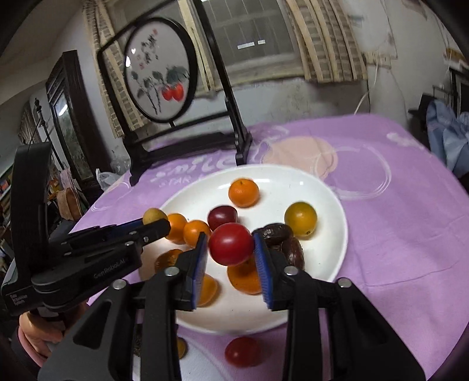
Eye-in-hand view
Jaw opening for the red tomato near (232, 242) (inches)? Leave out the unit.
1.2
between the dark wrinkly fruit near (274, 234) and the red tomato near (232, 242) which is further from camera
dark wrinkly fruit
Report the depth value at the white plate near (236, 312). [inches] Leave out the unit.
5.6
